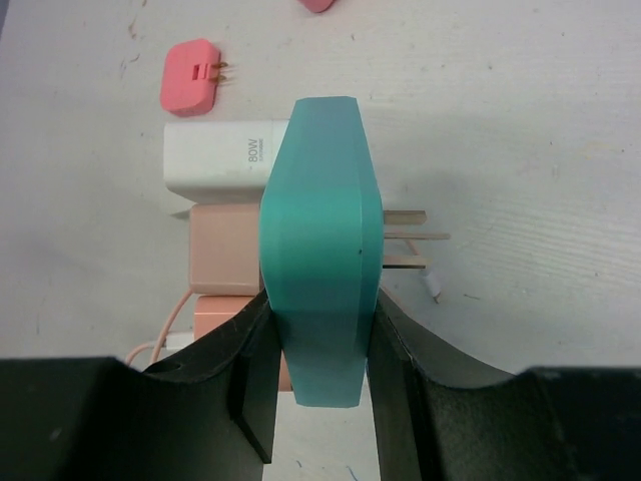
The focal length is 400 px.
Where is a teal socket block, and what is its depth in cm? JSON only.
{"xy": [322, 207], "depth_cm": 9.9}
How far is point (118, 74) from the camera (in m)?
0.423
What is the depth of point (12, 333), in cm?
45.5
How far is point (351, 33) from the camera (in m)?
0.300
